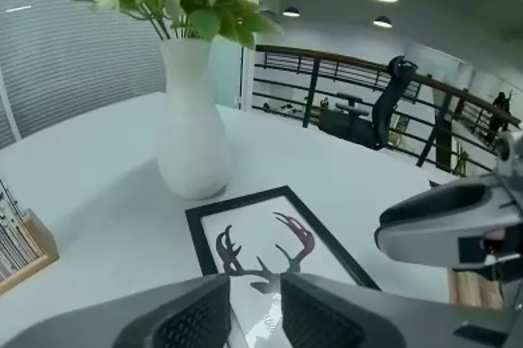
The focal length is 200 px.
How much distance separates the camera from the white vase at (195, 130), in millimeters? 221
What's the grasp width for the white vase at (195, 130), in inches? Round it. 3
